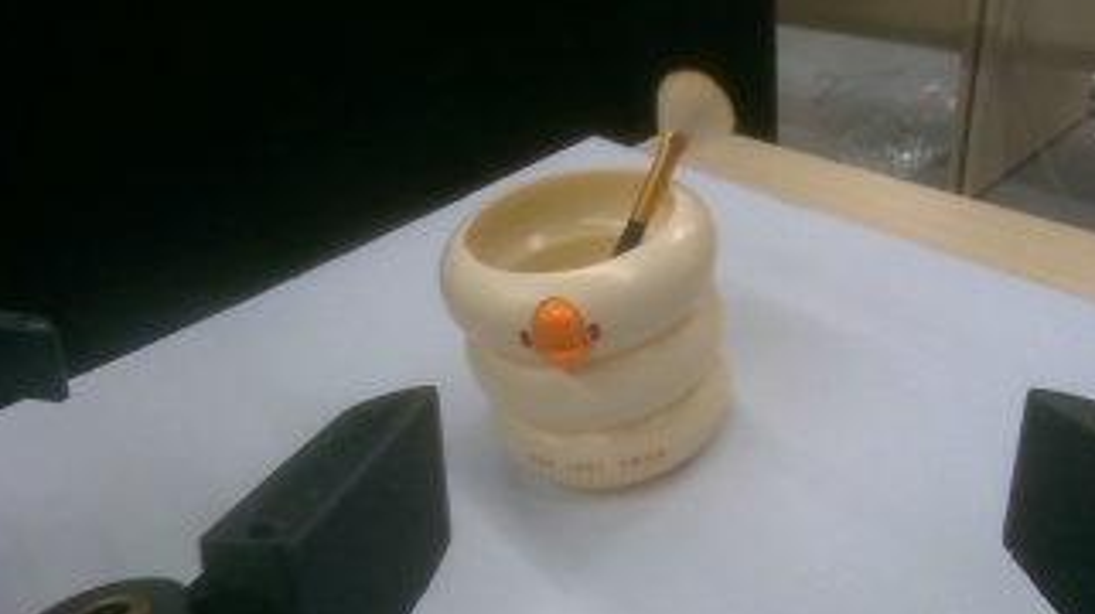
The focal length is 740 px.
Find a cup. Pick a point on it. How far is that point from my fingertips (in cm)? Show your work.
Where the fingertips would meet: pixel (715, 418), depth ~ 11.2 cm
Cup: pixel (591, 325), depth ~ 24.0 cm
Forward = object depth - fingertip depth = 24.0 - 11.2 = 12.8 cm
Right of the fingertips ~ -3.0 cm
Down from the fingertips ~ -2.2 cm
Distance = sqrt(forward**2 + right**2 + down**2) = sqrt(12.8**2 + (-3.0)**2 + (-2.2)**2) = 13.3 cm
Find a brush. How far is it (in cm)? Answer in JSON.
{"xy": [697, 110], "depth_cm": 27.6}
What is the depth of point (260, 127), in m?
0.676
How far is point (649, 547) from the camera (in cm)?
27.5
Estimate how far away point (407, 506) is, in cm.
8.4
